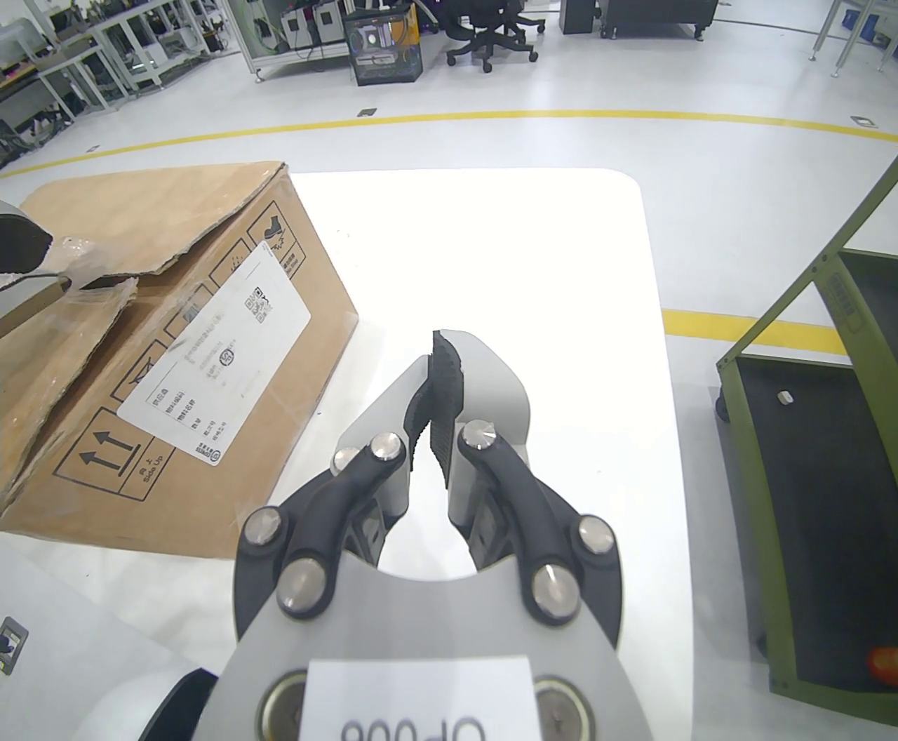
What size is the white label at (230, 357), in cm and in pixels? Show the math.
True span: about 12.7 cm
Endpoints: (164, 440), (291, 283)
Span in the image = sqrt((291 - 164)^2 + (440 - 283)^2) = 202 px
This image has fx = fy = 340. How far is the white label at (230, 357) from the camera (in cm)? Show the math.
Depth = focal length * true span / span in the image = 340 * 12.7 / 202 = 21.4 cm
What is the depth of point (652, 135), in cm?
157.4
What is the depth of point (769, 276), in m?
1.03
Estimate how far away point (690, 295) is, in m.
1.04
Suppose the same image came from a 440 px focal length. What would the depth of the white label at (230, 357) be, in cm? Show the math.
Depth = focal length * true span / span in the image = 440 * 12.7 / 202 = 27.7 cm
